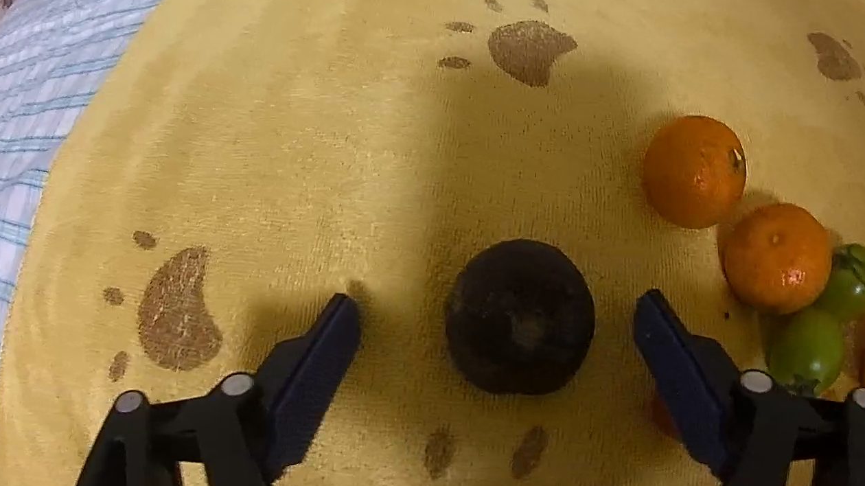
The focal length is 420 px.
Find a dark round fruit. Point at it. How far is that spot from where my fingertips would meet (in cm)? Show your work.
Where the fingertips would meet: at (495, 294), depth ≈ 13.1 cm
Dark round fruit: at (520, 315), depth ≈ 9.5 cm
Forward = object depth − fingertip depth = 9.5 − 13.1 = -3.6 cm
Right of the fingertips ≈ 0.6 cm
Down from the fingertips ≈ -0.4 cm
Total distance = √(forward² + right² + down²) = √((-3.6)² + 0.6² + (-0.4)²) = 3.7 cm
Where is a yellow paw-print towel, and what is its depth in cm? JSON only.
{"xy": [433, 143], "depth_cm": 14.5}
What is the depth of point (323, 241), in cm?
12.4
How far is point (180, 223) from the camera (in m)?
0.12
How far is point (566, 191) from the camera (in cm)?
13.8
